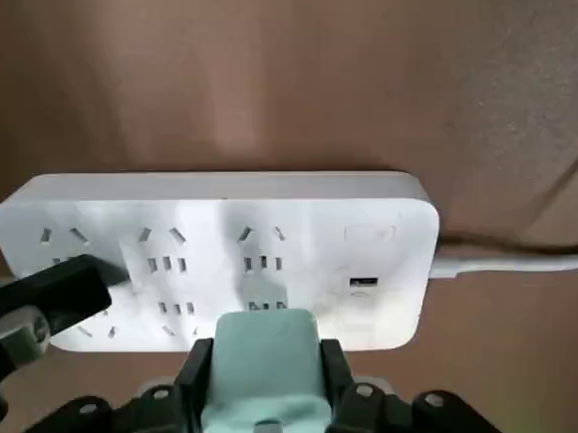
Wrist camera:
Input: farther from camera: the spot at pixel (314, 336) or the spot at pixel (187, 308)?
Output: the spot at pixel (187, 308)
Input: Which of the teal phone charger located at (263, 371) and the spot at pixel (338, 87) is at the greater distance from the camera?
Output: the spot at pixel (338, 87)
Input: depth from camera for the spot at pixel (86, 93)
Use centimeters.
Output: 15.3 cm
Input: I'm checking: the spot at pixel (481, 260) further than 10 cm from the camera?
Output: yes
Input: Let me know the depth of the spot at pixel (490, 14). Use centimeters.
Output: 14.2 cm
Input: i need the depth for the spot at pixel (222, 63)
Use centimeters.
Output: 14.8 cm
